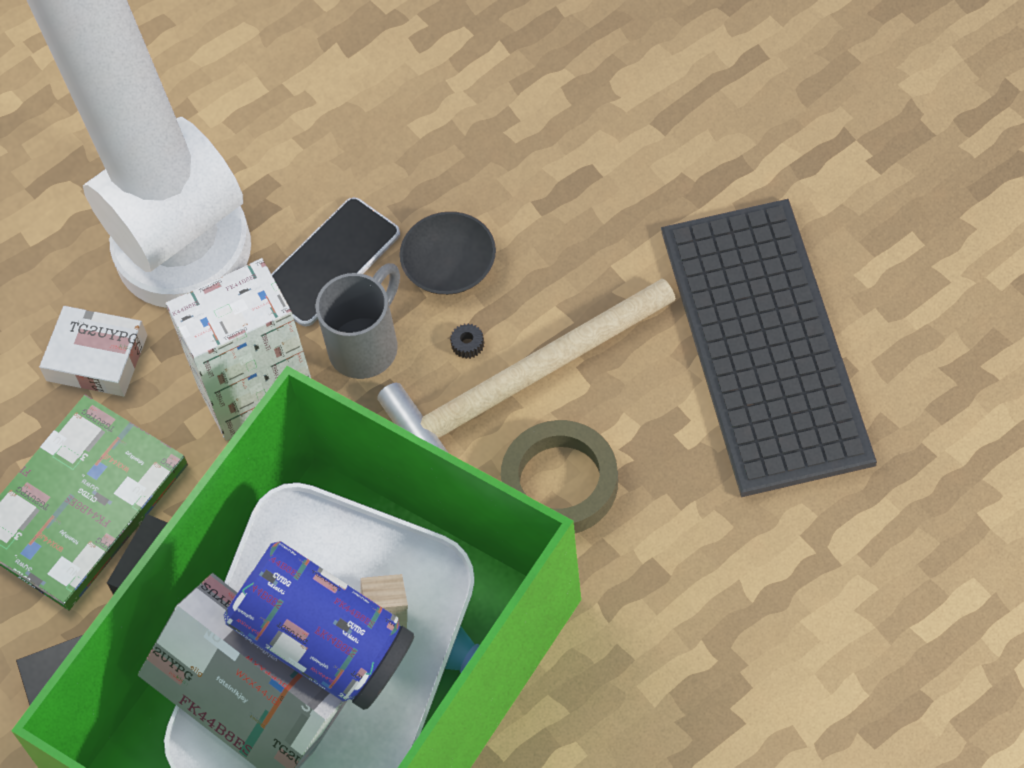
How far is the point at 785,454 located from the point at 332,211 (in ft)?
1.736

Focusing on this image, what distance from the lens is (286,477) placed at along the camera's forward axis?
2.193 meters

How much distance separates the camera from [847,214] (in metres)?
2.328

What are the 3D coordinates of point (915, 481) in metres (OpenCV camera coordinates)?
(0.375, 0.091, 2.184)

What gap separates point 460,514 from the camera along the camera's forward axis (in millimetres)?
2128

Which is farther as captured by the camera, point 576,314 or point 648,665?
point 576,314

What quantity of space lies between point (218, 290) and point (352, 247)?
23.2 centimetres

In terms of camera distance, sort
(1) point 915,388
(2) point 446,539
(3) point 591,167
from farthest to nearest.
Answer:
(3) point 591,167 > (1) point 915,388 > (2) point 446,539

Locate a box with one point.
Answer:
(237, 684)

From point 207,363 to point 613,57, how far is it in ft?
1.927

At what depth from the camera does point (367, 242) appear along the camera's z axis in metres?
2.340

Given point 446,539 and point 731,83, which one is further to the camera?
point 731,83

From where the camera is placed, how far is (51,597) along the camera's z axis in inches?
86.04

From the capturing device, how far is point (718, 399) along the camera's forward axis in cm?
222.3

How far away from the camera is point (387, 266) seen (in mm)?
2250

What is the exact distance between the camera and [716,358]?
224.4cm

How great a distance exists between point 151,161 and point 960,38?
2.777 ft

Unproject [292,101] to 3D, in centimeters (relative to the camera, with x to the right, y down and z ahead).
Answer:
(-22.8, -29.3, 243.9)
